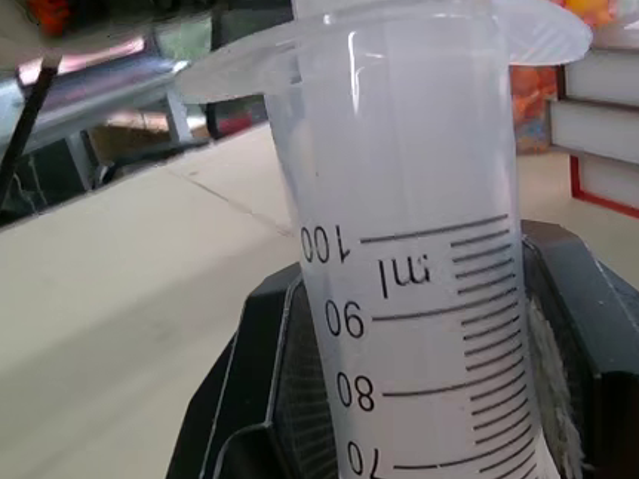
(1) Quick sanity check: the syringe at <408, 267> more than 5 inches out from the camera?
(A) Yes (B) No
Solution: B
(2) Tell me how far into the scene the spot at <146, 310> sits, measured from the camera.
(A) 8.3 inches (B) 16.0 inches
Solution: B
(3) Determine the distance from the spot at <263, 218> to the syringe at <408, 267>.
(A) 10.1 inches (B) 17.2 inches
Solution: B
